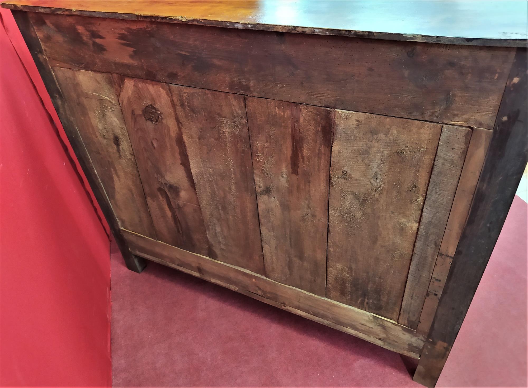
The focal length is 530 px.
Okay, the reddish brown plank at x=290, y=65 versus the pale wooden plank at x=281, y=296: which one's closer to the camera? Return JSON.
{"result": "reddish brown plank"}

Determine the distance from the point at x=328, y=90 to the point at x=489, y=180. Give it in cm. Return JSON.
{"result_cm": 38}

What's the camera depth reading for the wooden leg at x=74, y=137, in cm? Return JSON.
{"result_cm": 162}

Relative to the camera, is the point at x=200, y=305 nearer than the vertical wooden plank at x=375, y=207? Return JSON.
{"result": false}

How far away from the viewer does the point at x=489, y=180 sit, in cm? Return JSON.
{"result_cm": 110}

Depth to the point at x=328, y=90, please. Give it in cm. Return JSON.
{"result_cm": 114}

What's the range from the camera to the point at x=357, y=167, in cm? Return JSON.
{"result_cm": 122}

